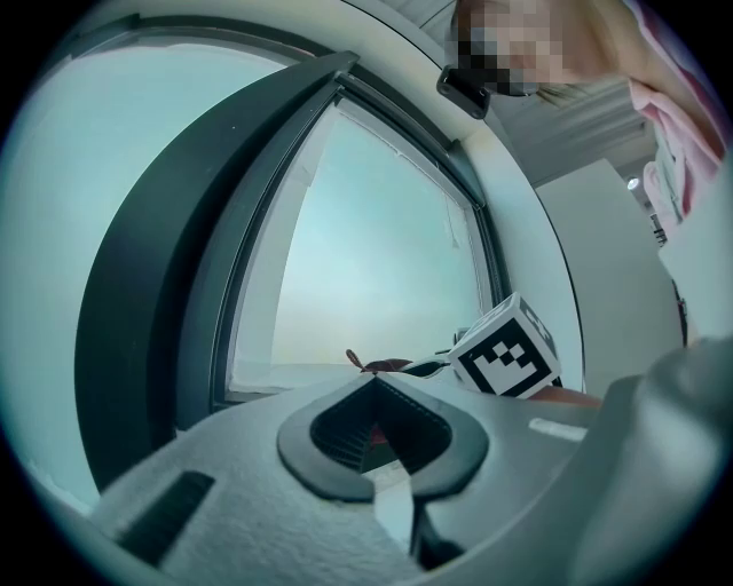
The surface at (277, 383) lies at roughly 19.9 centimeters from the camera.
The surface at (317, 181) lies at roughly 30.9 centimeters from the camera.
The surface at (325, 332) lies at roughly 25.7 centimeters from the camera.
